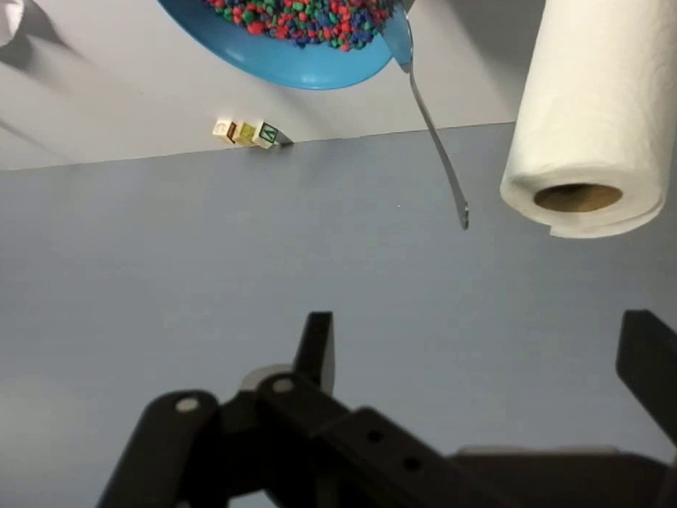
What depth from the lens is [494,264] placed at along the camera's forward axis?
2.229 feet

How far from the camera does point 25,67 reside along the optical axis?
101.4 cm

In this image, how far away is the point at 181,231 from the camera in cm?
107.6

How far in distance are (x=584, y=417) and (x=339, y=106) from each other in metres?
0.552

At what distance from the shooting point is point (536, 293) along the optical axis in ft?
2.087

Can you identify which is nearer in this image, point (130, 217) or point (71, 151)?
point (130, 217)

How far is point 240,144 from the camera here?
3.359 ft

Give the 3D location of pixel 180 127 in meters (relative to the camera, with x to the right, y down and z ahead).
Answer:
(-0.303, -0.244, 1.064)

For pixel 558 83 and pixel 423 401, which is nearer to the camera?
pixel 558 83

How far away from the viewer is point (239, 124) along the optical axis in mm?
964

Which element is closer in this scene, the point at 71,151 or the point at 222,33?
the point at 222,33

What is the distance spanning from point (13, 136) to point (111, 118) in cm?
42.9

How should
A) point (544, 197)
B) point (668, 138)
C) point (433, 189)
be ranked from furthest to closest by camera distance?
1. point (433, 189)
2. point (544, 197)
3. point (668, 138)

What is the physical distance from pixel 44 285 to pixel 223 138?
636 millimetres

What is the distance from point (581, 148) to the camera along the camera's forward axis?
10.76 inches

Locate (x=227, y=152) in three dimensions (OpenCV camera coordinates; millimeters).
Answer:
(-217, -199, 1072)

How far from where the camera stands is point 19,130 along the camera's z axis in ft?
4.330

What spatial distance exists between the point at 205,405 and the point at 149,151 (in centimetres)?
120.0

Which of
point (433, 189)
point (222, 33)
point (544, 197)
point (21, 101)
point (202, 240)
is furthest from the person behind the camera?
point (21, 101)

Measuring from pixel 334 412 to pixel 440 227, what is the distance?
66.1 centimetres

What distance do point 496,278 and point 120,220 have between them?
87.7 cm

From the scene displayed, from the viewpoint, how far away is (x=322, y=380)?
5.12 inches

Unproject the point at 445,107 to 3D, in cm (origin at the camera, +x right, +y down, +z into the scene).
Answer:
(15.2, -20.8, 74.8)
